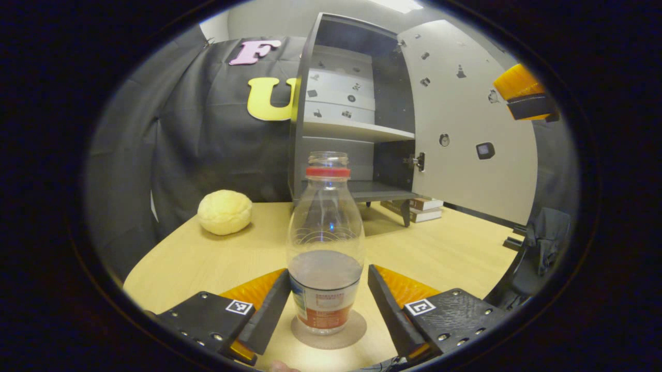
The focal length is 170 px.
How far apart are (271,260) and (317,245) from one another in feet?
0.922

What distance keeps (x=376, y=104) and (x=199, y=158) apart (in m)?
0.898

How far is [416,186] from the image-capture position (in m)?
0.460

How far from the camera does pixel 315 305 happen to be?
107mm

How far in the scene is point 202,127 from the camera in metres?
0.569

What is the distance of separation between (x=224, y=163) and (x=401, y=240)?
786 millimetres

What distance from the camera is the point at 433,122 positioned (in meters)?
0.376

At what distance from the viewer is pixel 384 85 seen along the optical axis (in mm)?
589

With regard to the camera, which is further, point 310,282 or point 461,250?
point 461,250

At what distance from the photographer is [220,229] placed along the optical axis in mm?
354

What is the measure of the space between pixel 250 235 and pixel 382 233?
39.0 centimetres

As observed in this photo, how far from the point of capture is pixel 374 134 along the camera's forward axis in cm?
46.4

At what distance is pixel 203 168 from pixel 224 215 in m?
0.457

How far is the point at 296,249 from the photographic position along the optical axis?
0.363 ft

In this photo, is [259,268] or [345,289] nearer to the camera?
[345,289]

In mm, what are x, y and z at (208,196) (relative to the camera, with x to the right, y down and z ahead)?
(-360, 27, 394)

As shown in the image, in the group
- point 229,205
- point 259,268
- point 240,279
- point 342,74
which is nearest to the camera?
point 240,279

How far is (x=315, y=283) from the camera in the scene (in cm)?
10.4

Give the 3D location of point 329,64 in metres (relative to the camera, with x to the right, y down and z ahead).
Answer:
(-0.005, -0.672, 0.581)

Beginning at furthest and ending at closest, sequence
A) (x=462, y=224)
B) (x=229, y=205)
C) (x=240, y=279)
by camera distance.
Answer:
(x=462, y=224) > (x=229, y=205) > (x=240, y=279)

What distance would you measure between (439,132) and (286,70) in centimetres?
83.9

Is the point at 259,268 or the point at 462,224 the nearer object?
the point at 259,268

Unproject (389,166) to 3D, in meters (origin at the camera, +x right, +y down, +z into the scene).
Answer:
(0.225, -0.093, 0.594)
